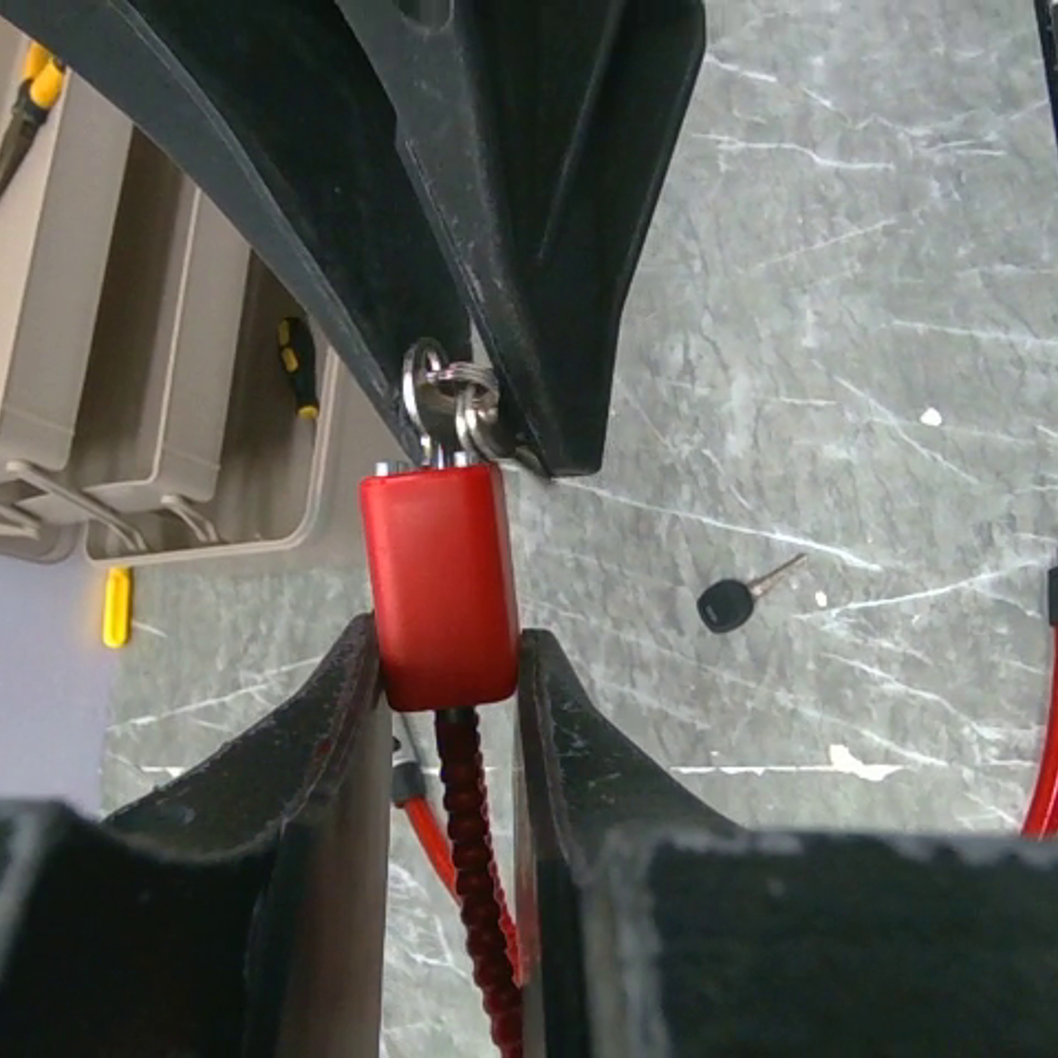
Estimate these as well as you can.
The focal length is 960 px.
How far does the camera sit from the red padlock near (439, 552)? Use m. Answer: 0.120 m
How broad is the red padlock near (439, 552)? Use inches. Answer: 0.7 in
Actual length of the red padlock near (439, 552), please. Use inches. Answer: 1.2 in
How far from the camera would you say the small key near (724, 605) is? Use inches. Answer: 20.1 in
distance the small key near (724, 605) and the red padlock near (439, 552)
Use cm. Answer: 41.1 cm
